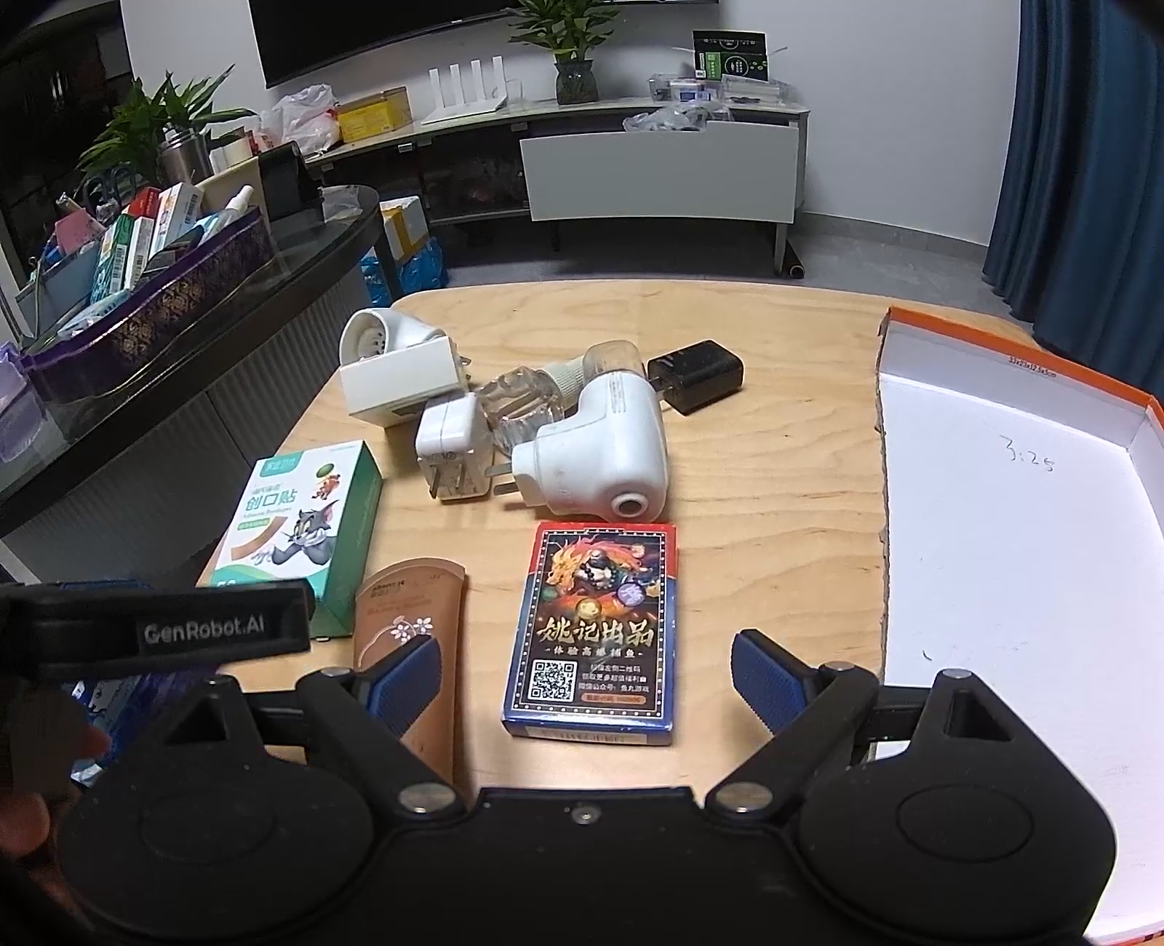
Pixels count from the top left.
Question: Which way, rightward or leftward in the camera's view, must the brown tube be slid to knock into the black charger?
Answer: Rightward

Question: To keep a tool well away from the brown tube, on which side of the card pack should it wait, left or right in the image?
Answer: Right

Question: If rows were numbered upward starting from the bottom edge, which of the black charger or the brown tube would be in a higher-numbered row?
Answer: The black charger

